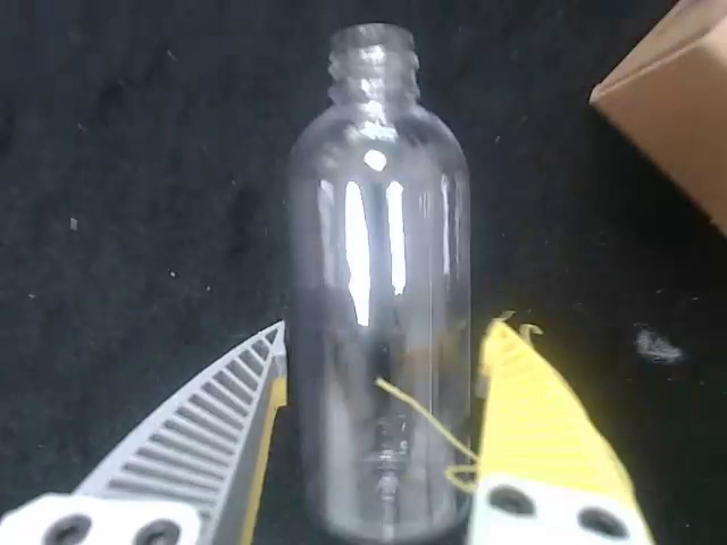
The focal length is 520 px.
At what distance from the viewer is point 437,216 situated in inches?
4.44

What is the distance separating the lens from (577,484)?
80 millimetres

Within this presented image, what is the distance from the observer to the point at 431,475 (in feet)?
0.38

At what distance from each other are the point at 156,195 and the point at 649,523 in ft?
0.59

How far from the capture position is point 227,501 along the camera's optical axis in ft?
0.27

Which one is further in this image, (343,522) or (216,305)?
(216,305)

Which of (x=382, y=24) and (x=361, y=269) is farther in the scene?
(x=382, y=24)

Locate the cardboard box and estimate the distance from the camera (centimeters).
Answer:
(683,112), 11.7 centimeters

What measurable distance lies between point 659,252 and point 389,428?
0.10m

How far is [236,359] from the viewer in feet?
0.37

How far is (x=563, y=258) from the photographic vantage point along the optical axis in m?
0.15

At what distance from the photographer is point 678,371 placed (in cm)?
15.6

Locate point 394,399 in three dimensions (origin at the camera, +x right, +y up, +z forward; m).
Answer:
(0.010, -0.029, 0.113)

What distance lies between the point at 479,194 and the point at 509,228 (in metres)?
0.01

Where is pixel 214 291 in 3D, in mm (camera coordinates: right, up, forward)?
(-41, -8, 157)

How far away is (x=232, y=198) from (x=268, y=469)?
84 millimetres

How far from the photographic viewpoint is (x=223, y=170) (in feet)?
0.51

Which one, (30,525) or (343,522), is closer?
(30,525)
